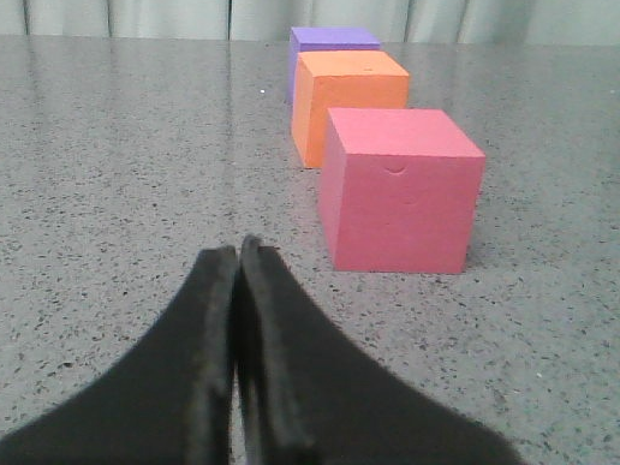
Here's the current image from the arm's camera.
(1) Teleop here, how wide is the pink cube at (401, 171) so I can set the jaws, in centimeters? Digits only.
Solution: 7.6
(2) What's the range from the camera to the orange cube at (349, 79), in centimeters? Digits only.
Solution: 35.4
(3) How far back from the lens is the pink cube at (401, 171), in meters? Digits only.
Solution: 0.251
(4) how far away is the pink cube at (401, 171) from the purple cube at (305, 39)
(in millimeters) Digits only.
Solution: 225
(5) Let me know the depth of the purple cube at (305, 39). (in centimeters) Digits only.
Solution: 45.4
